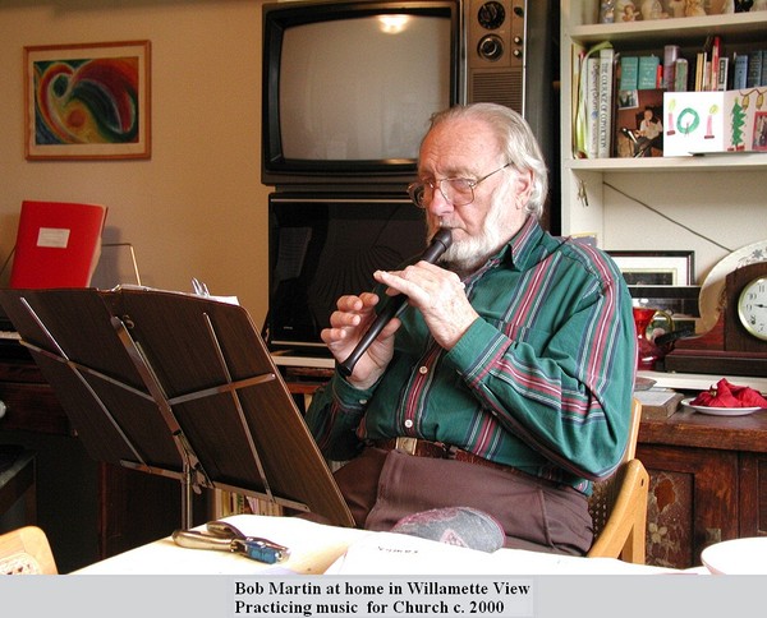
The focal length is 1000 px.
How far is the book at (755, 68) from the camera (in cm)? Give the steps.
Opposite edges: (757, 50), (755, 86)
Physical span ≈ 8.4 cm
Span in pixels = √((757 - 755)² + (86 - 50)²) = 36 px
Depth = focal length × physical span / span in pixels = 1000 × 8.4 / 36 = 233.3 cm
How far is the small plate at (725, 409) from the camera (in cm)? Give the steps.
Opposite edges: (681, 402), (755, 412)
Physical span ≈ 15.5 cm
Span in pixels = √((755 - 681)² + (412 - 402)²) = 75 px
Depth = focal length × physical span / span in pixels = 1000 × 15.5 / 75 = 206.7 cm
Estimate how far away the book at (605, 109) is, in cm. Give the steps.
Opposite edges: (608, 47), (603, 158)
Physical span ≈ 26.8 cm
Span in pixels = √((608 - 603)² + (158 - 47)²) = 111 px
Depth = focal length × physical span / span in pixels = 1000 × 26.8 / 111 = 241.4 cm
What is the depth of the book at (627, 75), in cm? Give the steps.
Opposite edges: (629, 56), (628, 90)
Physical span ≈ 8.3 cm
Span in pixels = √((629 - 628)² + (90 - 56)²) = 34 px
Depth = focal length × physical span / span in pixels = 1000 × 8.3 / 34 = 244.1 cm
